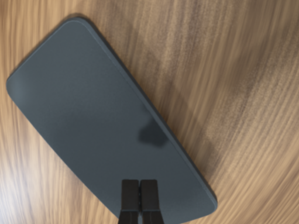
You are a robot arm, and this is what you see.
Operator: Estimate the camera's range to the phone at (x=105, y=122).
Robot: 13.2 cm
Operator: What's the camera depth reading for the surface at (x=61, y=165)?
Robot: 16.4 cm
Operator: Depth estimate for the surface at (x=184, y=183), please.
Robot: 14.4 cm
